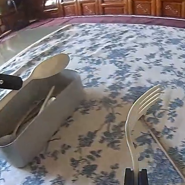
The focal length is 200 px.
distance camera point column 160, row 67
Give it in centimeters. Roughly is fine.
Approximately 44 cm.
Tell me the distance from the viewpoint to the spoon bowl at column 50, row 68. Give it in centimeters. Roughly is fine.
The depth is 30 cm.
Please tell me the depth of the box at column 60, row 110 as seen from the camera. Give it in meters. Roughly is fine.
About 0.34 m from the camera.
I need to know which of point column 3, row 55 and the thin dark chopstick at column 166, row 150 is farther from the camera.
I'd go with point column 3, row 55.
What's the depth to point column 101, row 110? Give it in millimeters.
I'd estimate 363 mm.
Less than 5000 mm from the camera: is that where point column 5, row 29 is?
yep
